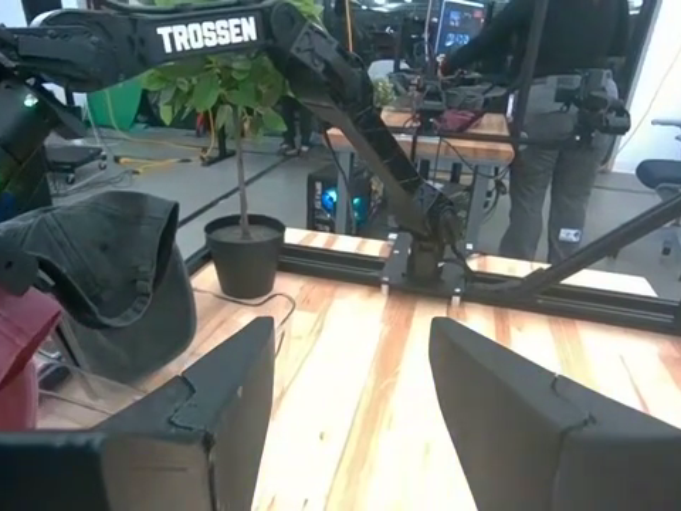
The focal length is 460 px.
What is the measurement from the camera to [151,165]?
3.984 metres

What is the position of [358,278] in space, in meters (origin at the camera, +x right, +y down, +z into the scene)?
(0.027, 0.037, 0.739)

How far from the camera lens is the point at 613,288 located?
75.5 centimetres

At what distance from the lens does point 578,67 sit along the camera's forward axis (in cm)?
185.3

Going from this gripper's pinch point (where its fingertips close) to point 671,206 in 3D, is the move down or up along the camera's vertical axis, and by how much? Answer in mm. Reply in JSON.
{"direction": "up", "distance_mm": 80}

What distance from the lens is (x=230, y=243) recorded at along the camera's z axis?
629 mm

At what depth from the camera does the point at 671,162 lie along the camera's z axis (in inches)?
111.24

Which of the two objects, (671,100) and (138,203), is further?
(671,100)

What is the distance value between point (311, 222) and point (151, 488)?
2711 millimetres

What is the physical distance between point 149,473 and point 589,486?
5.0cm

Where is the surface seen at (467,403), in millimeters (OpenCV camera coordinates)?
(24, 28, 87)

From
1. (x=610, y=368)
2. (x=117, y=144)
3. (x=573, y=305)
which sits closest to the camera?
(x=610, y=368)

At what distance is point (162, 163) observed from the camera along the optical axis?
13.223 ft

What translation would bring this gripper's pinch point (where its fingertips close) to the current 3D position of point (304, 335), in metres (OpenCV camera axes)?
(-0.052, 0.085, 0.493)

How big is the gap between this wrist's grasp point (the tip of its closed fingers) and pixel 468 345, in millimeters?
30

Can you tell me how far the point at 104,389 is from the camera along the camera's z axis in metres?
0.403

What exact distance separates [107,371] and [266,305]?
0.252m

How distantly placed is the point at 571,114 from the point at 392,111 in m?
0.737

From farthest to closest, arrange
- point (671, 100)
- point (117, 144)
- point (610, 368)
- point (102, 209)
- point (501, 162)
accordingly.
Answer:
point (117, 144) → point (671, 100) → point (501, 162) → point (610, 368) → point (102, 209)

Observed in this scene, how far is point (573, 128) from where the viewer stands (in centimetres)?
178.8

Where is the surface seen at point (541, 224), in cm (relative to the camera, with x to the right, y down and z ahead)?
(89.8, -13.7, 211.3)

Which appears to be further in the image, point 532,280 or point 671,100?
point 671,100

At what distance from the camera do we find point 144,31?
0.356 meters

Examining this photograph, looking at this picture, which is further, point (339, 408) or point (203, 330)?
point (203, 330)

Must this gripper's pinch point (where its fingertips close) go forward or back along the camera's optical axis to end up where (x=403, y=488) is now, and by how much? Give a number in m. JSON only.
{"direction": "forward", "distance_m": 0.290}

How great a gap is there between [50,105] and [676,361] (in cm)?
73.0

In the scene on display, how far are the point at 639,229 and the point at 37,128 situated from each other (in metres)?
0.669
